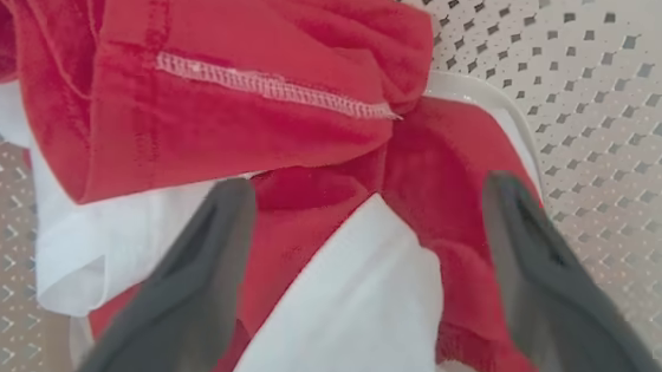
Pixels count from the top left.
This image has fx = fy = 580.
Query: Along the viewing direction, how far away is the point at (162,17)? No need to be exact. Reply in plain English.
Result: From where the picture was taken, the point at (162,17) is about 0.18 m away.
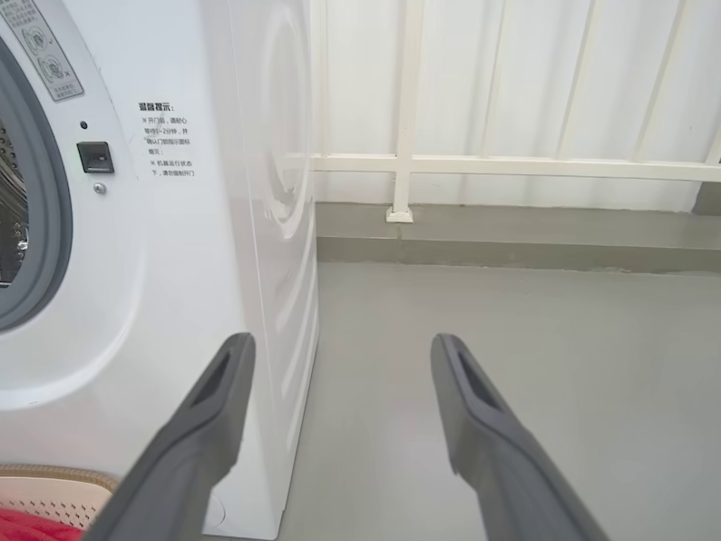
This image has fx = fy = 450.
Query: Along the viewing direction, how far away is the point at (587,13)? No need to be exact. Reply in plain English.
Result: From where the picture was taken, the point at (587,13) is about 1.07 m away.
